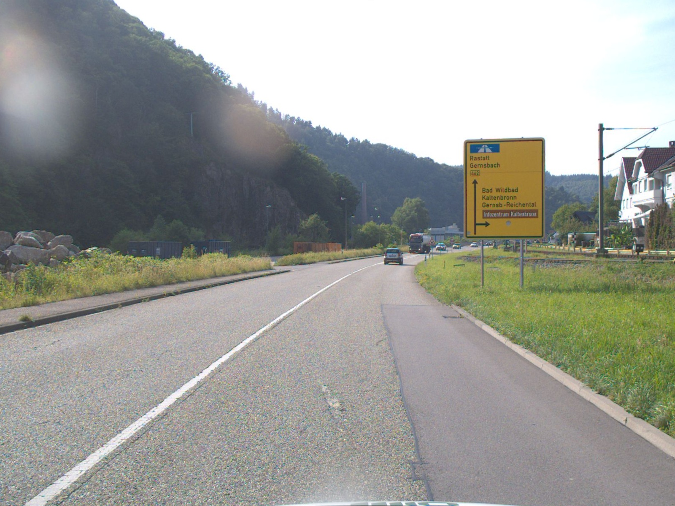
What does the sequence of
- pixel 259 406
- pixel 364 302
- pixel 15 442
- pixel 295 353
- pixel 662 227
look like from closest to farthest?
pixel 15 442, pixel 259 406, pixel 295 353, pixel 364 302, pixel 662 227

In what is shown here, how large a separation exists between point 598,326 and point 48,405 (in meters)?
8.26

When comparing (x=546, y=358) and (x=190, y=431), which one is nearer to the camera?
(x=190, y=431)

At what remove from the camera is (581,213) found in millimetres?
20766

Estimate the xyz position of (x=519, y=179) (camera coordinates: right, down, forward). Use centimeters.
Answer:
(569, -220, 2113)

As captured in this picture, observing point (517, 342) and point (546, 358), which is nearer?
point (546, 358)

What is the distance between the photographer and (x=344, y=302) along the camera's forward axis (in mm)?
21025

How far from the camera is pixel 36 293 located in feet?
61.3

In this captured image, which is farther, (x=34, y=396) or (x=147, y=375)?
(x=147, y=375)

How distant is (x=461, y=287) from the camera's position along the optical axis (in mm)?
22346

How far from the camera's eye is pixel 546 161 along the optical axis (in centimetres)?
2085

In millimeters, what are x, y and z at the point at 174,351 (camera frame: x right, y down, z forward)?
(-2453, 1417, 10367)

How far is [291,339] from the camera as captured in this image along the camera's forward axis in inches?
475

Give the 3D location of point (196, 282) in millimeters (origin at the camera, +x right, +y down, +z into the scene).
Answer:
(-5832, 1170, 28563)

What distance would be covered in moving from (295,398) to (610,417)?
316 centimetres

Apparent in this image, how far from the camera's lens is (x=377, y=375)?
28.3ft

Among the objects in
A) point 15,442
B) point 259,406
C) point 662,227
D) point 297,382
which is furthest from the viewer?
point 662,227

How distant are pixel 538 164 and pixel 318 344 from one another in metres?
12.3

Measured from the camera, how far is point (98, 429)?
5.91 m

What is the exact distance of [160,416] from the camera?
6.43 metres

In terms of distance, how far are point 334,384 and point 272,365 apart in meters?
1.46

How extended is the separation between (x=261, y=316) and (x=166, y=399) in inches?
342

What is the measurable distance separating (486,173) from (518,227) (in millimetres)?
1945
